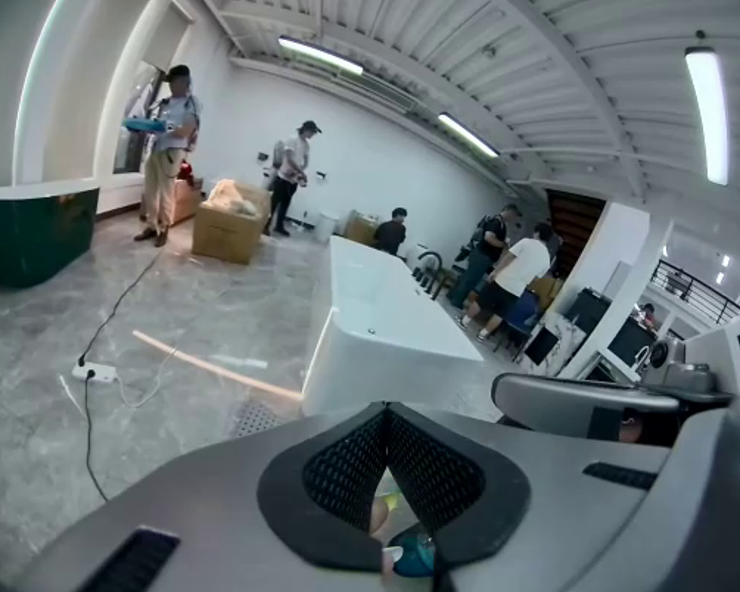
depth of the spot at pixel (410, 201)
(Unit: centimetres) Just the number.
431.2

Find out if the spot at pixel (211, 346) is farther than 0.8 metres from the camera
yes

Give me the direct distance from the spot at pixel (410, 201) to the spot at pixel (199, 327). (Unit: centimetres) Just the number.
422.4

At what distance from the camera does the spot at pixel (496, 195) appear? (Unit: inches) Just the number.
178.3

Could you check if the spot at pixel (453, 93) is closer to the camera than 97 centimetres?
no

